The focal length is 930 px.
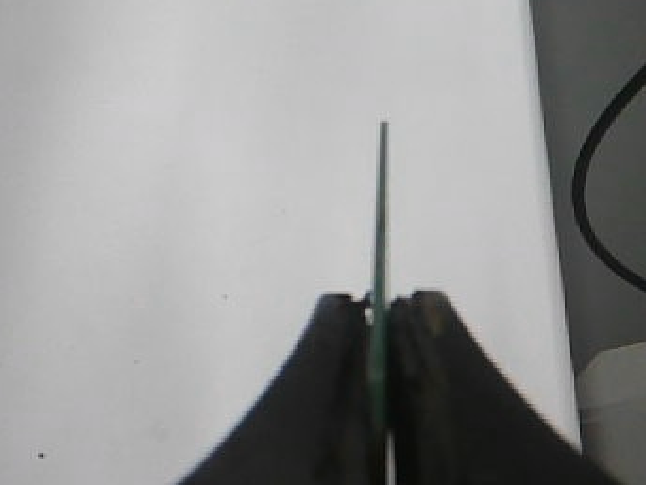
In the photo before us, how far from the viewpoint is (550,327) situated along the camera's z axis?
318 mm

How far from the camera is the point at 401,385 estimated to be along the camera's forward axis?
0.336 feet

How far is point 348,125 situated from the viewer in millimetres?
337

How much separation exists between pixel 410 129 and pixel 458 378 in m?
0.26

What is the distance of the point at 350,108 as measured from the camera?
1.118 feet

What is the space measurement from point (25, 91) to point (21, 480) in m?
0.13

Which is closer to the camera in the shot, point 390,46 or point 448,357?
point 448,357

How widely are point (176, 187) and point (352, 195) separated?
0.198 feet

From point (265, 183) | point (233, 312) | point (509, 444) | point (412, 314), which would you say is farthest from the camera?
point (265, 183)

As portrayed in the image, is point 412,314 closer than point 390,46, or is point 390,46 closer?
point 412,314

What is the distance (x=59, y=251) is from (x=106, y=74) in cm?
6.9

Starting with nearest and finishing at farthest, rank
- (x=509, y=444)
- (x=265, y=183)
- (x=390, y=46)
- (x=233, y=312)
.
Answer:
(x=509, y=444)
(x=233, y=312)
(x=265, y=183)
(x=390, y=46)

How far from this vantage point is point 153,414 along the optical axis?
0.28 metres

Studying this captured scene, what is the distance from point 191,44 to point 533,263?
0.15 m

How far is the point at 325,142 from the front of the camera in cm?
33.2

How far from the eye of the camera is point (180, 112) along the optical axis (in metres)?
0.33

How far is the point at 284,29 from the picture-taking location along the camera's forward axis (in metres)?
0.35

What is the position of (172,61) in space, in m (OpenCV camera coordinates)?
(-0.054, -0.066, 0.336)

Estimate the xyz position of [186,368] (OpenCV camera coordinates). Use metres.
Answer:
(-0.041, 0.038, 0.289)

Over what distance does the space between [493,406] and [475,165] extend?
0.854 ft

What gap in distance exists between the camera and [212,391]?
0.29 meters

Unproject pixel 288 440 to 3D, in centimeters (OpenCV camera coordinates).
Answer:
(-0.3, 1.6, 7.9)

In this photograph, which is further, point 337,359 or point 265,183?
point 265,183
